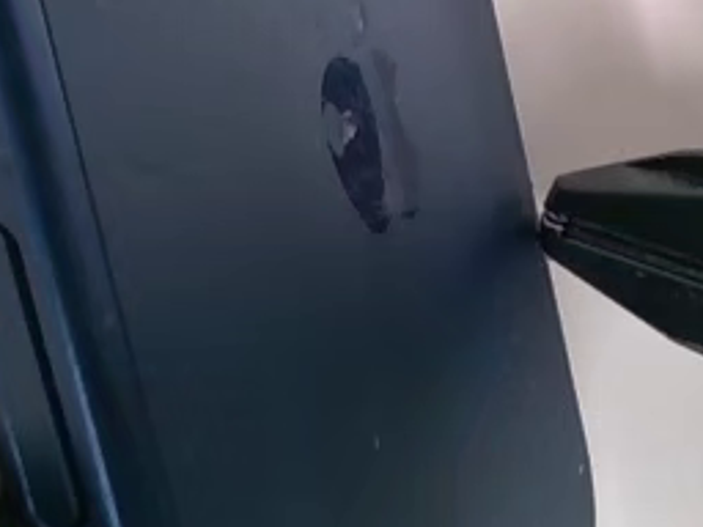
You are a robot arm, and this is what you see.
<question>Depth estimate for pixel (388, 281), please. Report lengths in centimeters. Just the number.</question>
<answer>9.6</answer>
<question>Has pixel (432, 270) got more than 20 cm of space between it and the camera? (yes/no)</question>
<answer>no</answer>
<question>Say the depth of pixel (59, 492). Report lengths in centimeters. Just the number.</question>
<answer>6.6</answer>
